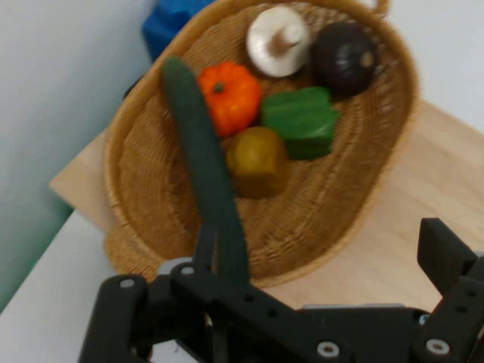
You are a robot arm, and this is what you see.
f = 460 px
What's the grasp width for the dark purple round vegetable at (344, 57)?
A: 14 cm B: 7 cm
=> B
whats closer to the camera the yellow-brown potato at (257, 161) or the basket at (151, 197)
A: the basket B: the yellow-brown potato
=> B
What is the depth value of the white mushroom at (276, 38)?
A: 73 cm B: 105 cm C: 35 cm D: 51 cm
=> D
